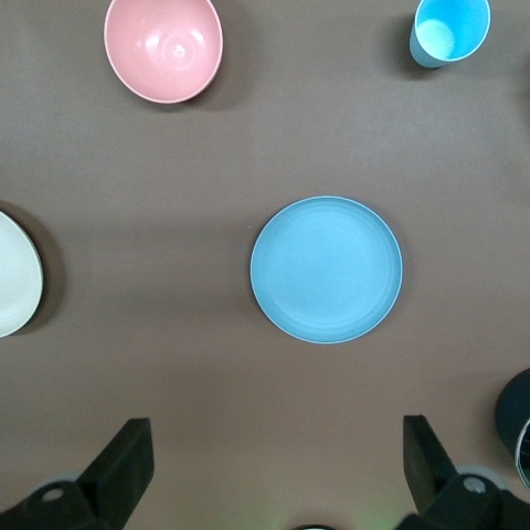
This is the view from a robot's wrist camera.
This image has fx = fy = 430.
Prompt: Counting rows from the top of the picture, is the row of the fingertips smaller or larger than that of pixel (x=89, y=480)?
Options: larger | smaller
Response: smaller

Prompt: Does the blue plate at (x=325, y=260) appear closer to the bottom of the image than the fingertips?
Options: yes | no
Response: no

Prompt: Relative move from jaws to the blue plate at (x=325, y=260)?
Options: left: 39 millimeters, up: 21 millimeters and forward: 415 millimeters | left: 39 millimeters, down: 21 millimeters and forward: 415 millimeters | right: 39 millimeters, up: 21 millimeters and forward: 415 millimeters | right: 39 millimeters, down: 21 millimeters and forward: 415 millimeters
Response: right: 39 millimeters, up: 21 millimeters and forward: 415 millimeters

